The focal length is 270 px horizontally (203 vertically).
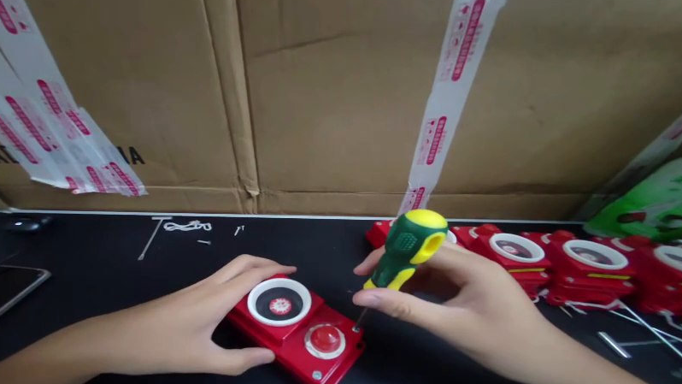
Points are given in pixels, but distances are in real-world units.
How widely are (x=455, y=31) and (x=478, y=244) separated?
0.299 m

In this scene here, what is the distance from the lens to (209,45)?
0.282m

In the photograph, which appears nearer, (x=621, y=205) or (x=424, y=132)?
(x=424, y=132)

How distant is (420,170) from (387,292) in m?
0.296

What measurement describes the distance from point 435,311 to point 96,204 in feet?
1.626

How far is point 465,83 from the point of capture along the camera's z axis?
34.8cm

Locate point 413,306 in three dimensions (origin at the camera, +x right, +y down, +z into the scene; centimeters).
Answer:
(4.4, 9.3, 16.0)

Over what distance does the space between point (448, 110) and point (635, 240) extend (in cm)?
33.0

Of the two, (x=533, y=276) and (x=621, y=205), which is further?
(x=621, y=205)

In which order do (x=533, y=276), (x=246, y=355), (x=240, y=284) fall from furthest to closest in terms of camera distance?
1. (x=533, y=276)
2. (x=240, y=284)
3. (x=246, y=355)

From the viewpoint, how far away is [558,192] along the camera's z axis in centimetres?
48.2

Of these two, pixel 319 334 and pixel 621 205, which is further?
pixel 621 205

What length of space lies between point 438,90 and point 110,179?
0.463 m

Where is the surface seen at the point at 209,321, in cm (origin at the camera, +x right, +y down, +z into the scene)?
(-9.8, 12.9, 17.5)

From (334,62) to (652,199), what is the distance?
1.601 feet

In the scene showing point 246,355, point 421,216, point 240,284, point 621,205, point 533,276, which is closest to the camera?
point 421,216

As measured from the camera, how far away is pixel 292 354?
0.187 metres

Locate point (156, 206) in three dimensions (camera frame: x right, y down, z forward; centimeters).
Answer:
(-29.6, 2.9, 39.3)

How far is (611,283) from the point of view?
316 mm

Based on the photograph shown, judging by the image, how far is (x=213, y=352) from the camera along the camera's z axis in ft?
0.540

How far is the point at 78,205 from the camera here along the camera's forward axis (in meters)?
0.369

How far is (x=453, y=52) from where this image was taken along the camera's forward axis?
32.4cm

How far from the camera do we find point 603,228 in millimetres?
471
